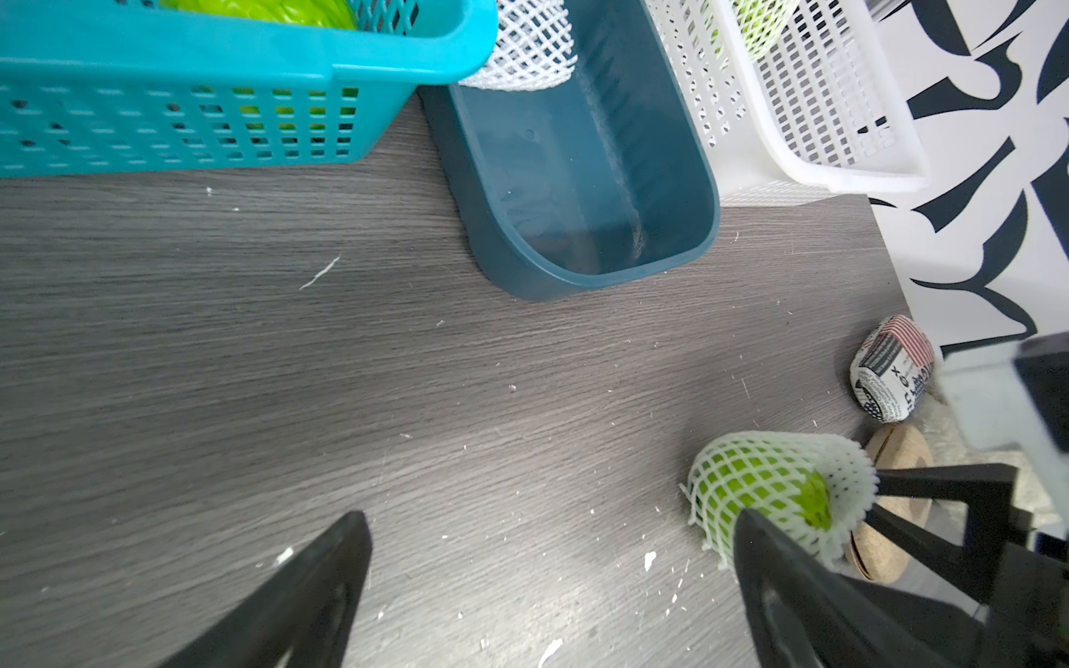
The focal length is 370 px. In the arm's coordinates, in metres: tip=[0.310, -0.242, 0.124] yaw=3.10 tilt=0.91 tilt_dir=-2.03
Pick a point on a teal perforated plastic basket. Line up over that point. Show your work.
Teal perforated plastic basket: at (231, 53)
Going straight down, the gripper lands at: (443, 498)
Error right in the picture ≈ -0.087 m
Error up in the picture ≈ 0.104 m
Picture right, in the arm's axes = (cos(yaw), sin(yaw)) = (cos(3.10), sin(3.10)) = (-0.999, 0.042)
Picture up, in the arm's axes = (-sin(yaw), cos(yaw)) = (-0.042, -0.999)
Move = error right × picture right + error up × picture up = -0.087 × (-0.999, 0.042) + 0.104 × (-0.042, -0.999) = (0.083, -0.108) m
Goal = tip + move = (0.310, -0.242) + (0.083, -0.108) = (0.393, -0.350) m
Distance to move = √(0.083² + (-0.108)²) = 0.136 m
Lined up already (within 0.02 m)? 0.136 ≥ 0.02, so no
